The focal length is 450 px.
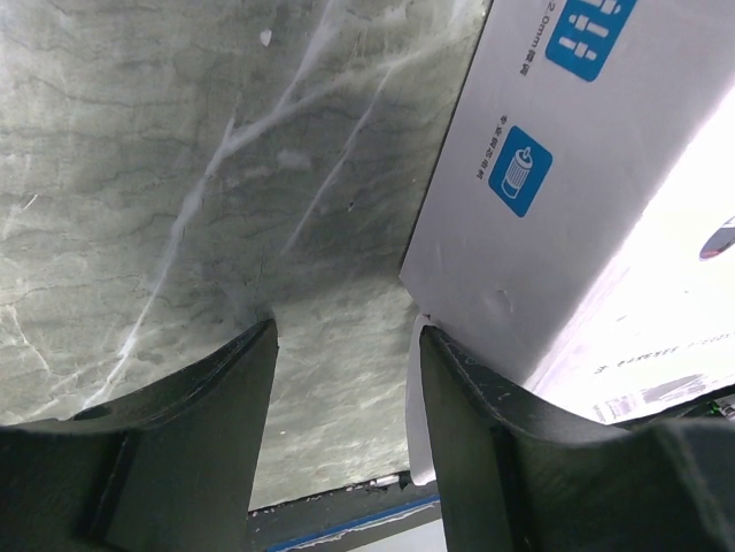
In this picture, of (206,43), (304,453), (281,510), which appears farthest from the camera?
(281,510)

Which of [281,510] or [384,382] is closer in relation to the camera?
[384,382]

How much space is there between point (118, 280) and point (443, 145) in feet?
0.316

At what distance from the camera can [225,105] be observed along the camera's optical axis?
0.099m

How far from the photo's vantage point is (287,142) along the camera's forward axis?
110 millimetres

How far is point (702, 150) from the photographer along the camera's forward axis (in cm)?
7.4

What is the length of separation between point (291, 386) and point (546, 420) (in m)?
0.127

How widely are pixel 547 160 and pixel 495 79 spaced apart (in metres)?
0.025

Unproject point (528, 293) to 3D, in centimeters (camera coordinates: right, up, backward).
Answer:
(3.9, -0.4, -10.8)

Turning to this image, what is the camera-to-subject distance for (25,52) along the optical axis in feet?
0.261

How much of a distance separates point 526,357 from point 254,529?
230 mm

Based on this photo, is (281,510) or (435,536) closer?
(281,510)

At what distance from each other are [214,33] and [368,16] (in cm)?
3.3

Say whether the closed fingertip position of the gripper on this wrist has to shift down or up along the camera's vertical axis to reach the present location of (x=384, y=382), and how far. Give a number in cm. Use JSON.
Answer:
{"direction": "down", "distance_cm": 3.0}

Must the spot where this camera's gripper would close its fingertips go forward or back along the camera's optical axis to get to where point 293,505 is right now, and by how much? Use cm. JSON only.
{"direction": "forward", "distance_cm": 11.7}

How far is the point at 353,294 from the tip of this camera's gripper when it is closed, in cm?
1.5

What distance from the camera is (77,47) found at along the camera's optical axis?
82 millimetres

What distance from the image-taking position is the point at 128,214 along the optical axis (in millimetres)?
107

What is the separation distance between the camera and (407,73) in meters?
0.109

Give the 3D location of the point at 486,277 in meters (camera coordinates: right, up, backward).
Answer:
(0.032, 0.000, -0.120)

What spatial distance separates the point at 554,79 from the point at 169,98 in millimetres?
80

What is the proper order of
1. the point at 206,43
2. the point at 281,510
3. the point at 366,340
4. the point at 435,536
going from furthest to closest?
1. the point at 435,536
2. the point at 281,510
3. the point at 366,340
4. the point at 206,43

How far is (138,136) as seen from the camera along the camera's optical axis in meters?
0.096

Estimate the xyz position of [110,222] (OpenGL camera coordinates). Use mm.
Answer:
(-61, 13, -107)

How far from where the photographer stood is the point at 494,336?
0.121 metres

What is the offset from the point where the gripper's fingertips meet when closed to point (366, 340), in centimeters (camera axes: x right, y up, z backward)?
(0.6, -0.7, -3.1)

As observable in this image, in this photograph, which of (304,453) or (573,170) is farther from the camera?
(304,453)
